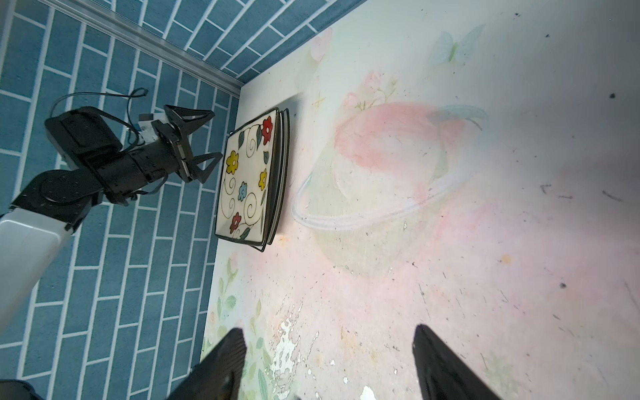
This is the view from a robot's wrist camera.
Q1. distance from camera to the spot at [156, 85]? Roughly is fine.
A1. 0.52 m

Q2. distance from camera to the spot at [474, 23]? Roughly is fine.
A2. 0.21 m

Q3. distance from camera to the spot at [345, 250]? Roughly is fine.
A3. 0.29 m

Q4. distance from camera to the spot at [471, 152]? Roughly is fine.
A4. 0.20 m

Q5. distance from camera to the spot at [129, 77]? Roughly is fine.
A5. 0.49 m

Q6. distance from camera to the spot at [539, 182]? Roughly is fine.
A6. 0.17 m

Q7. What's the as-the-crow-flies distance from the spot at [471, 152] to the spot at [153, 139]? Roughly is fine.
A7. 0.46 m

